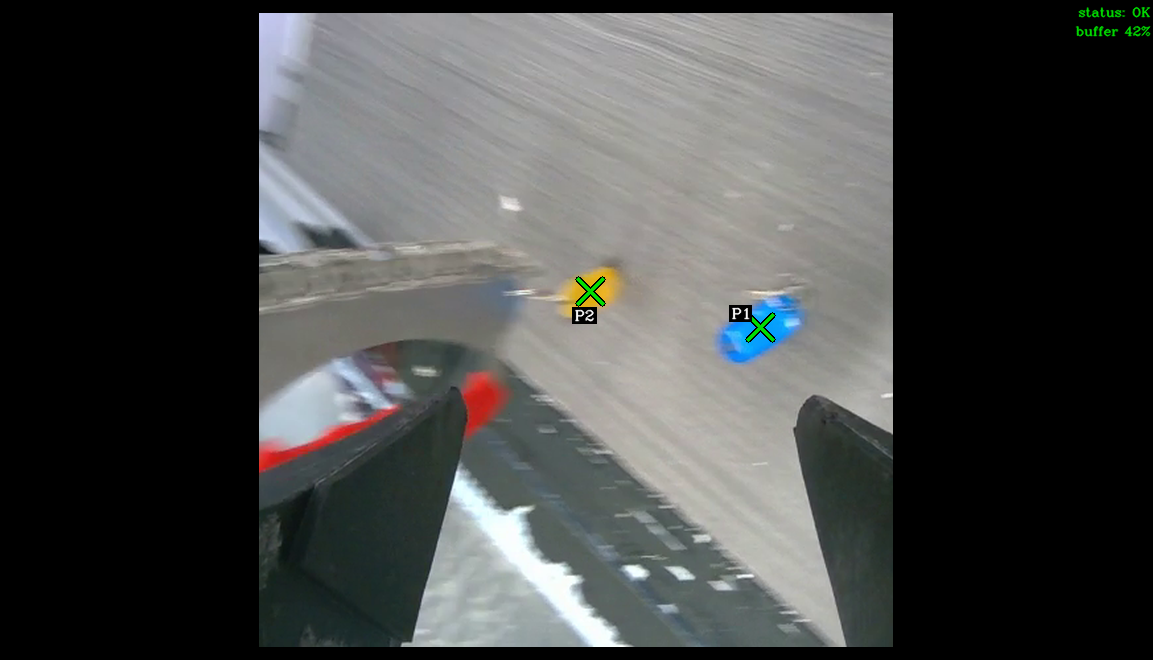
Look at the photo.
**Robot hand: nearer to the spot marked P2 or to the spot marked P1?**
the spot marked P1

